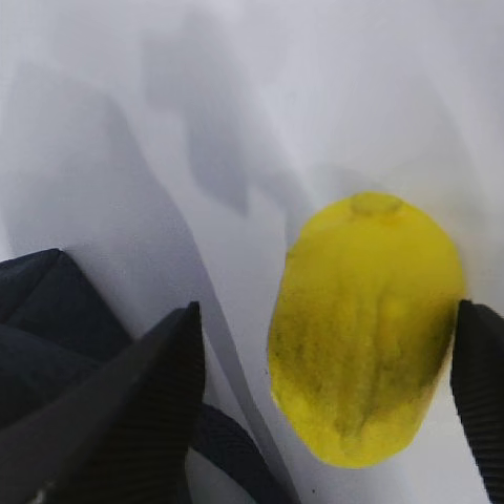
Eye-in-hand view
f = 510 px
open gripper how much for the lemon at column 364, row 327?
A) 6 cm B) 4 cm

B) 4 cm

I want to know how far the lemon at column 364, row 327 is from the camera.
A) 6 cm B) 11 cm

B) 11 cm

What's your best estimate of how long the lemon at column 364, row 327 is?
A) 12 cm B) 7 cm

B) 7 cm

